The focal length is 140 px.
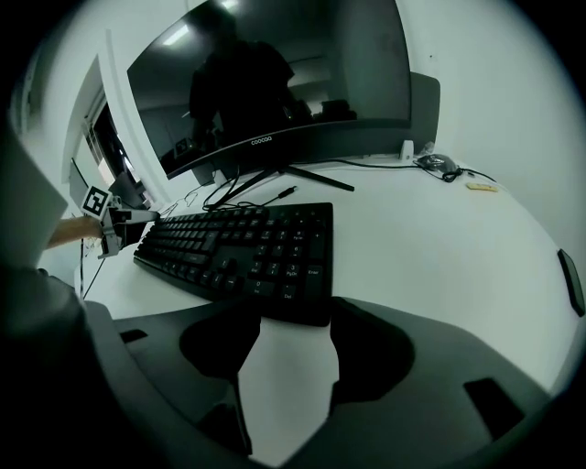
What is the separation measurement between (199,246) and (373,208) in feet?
0.880

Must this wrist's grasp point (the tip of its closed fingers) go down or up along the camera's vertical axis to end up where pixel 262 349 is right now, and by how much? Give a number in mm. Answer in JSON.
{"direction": "down", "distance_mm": 53}

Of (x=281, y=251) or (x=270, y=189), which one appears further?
(x=270, y=189)

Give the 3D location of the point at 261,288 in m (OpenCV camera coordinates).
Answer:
(-0.031, 0.054, 0.126)

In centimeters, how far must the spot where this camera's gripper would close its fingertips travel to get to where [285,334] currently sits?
4.0

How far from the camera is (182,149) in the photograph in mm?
257

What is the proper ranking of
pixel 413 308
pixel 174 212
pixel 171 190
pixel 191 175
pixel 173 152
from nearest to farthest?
pixel 413 308 < pixel 173 152 < pixel 174 212 < pixel 191 175 < pixel 171 190

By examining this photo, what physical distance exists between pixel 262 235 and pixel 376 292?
135 mm

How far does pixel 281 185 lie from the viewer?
32.4 centimetres

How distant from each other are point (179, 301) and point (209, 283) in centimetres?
7.5

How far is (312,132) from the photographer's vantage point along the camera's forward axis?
0.234m

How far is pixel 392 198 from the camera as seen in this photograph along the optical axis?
21.3 centimetres

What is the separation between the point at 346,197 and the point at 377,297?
17.8 centimetres

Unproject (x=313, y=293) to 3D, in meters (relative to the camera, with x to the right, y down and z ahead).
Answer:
(0.017, 0.051, 0.109)

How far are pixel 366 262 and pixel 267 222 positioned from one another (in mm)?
125

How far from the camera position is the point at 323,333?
10.3 cm

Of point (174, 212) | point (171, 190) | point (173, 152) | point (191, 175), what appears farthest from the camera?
point (171, 190)

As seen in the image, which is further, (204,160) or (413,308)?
(204,160)

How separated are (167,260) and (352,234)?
285 millimetres

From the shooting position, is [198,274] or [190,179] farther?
[190,179]

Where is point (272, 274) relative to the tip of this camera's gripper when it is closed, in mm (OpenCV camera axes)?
(-13, -14, 17)

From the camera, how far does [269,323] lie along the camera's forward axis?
11.9 cm

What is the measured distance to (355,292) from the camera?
124 millimetres

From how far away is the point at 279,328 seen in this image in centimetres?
11.3

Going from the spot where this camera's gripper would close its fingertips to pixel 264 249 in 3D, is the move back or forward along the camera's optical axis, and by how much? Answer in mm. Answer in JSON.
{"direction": "forward", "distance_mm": 38}

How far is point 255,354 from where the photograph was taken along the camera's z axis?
0.098 meters

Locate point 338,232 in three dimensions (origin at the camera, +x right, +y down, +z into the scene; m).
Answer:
(0.062, 0.001, 0.187)
